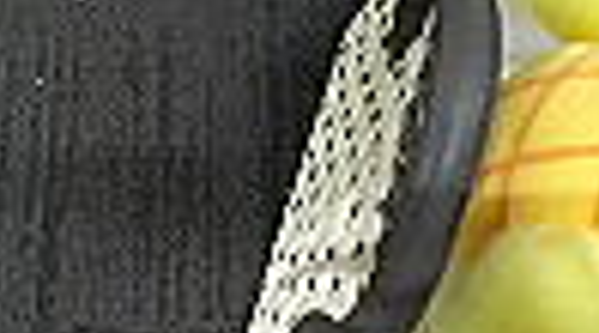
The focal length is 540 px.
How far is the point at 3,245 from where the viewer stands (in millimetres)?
285

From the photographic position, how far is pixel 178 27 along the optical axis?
327mm

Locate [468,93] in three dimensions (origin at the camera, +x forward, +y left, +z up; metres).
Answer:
(0.112, -0.036, 0.016)

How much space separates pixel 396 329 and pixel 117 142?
0.731 ft

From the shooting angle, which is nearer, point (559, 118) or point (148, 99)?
point (559, 118)

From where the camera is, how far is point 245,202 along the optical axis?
1.037 feet

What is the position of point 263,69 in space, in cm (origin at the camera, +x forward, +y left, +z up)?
(33.4, 2.2, 6.0)

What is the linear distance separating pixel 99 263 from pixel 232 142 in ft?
0.307

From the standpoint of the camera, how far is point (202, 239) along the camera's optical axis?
1.006 ft

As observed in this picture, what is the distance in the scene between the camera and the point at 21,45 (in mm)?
304

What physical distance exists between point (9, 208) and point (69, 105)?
0.195 feet

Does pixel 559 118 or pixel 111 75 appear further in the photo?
pixel 111 75

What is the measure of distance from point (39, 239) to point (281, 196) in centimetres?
12.5

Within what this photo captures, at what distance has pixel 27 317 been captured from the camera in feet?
0.922

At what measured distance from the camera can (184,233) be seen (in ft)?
1.002

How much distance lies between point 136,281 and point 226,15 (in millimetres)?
162

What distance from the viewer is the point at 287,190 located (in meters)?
0.323

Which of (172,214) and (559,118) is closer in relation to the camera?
(559,118)

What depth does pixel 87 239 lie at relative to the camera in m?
0.294

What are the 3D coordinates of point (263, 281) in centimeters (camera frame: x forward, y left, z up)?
(30.8, 1.9, -6.3)

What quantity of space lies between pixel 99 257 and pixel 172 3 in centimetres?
15.0
